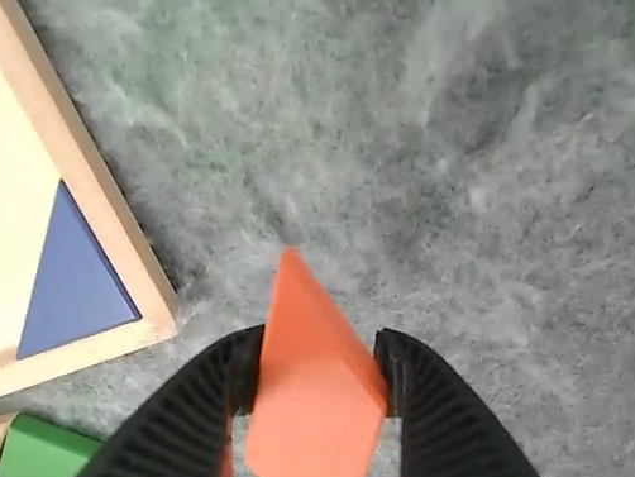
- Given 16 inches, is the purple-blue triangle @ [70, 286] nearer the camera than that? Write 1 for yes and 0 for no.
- 1
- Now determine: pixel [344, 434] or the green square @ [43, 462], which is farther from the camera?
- the green square @ [43, 462]
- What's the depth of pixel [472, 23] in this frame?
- 6.1 inches
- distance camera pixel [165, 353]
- 8.2 inches
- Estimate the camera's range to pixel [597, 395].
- 7.6 inches
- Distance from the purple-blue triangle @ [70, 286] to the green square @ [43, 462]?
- 3.0 inches
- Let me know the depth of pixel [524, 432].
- 8.0 inches
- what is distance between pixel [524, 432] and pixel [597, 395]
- 1.1 inches
